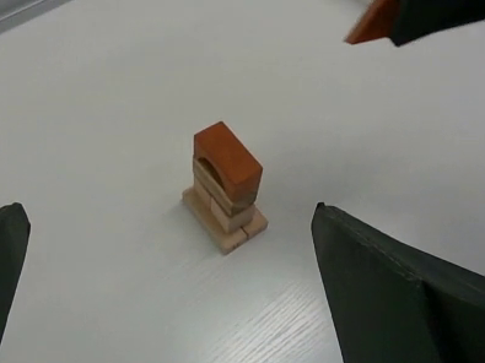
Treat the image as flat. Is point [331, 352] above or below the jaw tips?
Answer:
Point [331, 352] appears below the jaw tips in the image.
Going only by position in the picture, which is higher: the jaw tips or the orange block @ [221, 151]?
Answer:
In the picture, the orange block @ [221, 151] appears higher than the jaw tips.
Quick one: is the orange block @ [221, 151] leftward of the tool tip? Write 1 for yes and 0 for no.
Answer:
0
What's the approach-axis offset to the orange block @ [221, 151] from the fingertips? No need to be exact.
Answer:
18 centimetres ahead.
